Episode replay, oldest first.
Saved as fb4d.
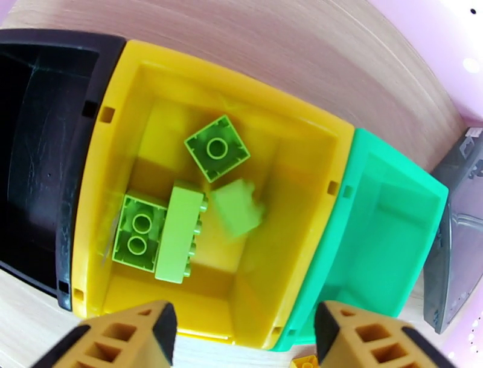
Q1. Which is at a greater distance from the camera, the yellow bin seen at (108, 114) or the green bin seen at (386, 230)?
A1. green bin

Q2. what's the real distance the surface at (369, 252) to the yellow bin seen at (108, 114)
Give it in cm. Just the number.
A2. 23.8

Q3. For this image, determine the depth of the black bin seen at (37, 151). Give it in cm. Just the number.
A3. 14.6

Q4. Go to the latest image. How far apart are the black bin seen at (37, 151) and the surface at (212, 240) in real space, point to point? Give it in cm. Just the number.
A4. 16.3

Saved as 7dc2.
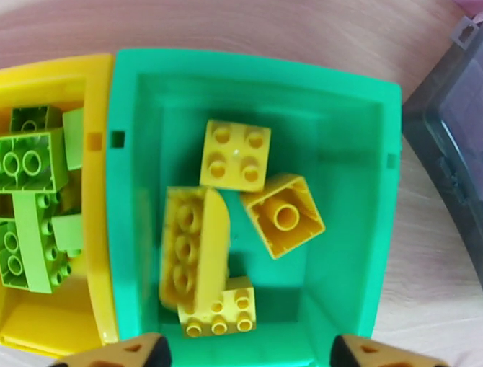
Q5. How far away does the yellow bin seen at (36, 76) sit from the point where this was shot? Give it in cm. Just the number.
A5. 9.6

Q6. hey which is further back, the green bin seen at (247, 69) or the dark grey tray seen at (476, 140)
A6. dark grey tray

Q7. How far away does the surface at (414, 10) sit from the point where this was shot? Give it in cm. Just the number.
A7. 19.3

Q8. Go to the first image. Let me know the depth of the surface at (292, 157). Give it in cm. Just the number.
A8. 16.2

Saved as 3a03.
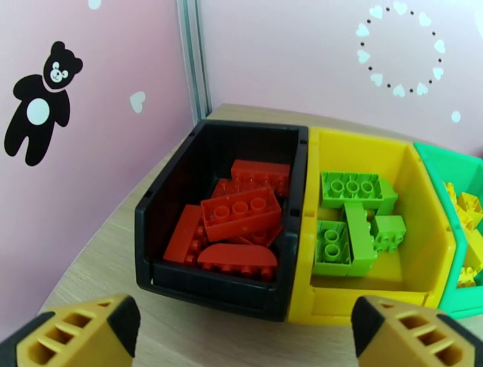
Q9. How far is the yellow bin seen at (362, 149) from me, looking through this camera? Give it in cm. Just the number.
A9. 24.1

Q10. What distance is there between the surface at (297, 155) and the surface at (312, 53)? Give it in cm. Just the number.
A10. 26.6

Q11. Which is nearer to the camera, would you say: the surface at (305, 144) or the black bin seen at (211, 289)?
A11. black bin seen at (211, 289)

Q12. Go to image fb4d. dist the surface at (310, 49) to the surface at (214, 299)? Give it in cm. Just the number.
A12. 22.7

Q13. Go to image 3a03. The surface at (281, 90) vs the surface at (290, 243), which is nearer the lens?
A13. surface at (290, 243)

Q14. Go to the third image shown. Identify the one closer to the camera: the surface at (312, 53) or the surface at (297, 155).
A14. surface at (297, 155)

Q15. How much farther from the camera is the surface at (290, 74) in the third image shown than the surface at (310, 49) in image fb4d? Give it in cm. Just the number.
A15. 23.0

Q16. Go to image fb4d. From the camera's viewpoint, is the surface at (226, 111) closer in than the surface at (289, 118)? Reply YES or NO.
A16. NO

